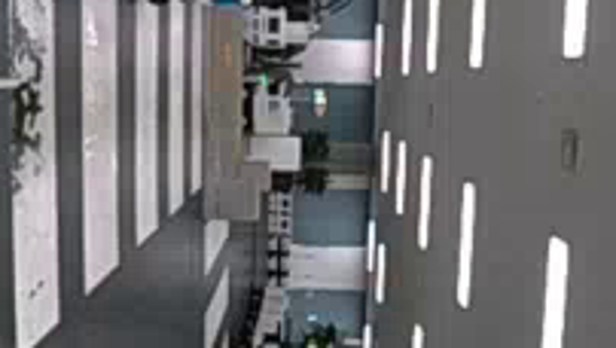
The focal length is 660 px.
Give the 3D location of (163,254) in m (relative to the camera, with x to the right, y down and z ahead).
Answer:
(-1.052, 0.588, 4.838)

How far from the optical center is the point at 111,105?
3484mm

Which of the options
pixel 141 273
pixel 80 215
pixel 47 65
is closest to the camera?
pixel 47 65

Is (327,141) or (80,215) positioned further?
(327,141)

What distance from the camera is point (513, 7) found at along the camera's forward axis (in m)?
5.324

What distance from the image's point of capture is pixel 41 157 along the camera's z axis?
2589 mm

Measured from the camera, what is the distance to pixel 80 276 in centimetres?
308.9

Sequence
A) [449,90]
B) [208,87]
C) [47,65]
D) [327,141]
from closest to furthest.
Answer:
[47,65], [208,87], [449,90], [327,141]

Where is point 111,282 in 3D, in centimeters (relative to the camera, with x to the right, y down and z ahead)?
(-106.5, 58.7, 360.8)

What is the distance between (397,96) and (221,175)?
5094mm

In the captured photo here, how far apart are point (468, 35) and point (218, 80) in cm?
264.0

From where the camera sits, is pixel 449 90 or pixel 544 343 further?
pixel 449 90

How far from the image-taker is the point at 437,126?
26.658 ft

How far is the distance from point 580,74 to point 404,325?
6.424 meters

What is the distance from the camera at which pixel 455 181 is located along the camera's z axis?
7.135 meters

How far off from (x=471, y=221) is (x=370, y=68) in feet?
22.732

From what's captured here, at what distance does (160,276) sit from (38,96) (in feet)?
8.113

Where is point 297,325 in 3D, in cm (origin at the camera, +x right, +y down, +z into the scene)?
(-21.0, 301.0, 1325.3)

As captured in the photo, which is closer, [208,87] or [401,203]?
[208,87]

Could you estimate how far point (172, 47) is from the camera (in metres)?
4.890

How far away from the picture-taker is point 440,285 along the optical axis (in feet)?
25.419

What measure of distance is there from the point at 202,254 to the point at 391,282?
5.337m

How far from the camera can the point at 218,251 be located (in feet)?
25.418
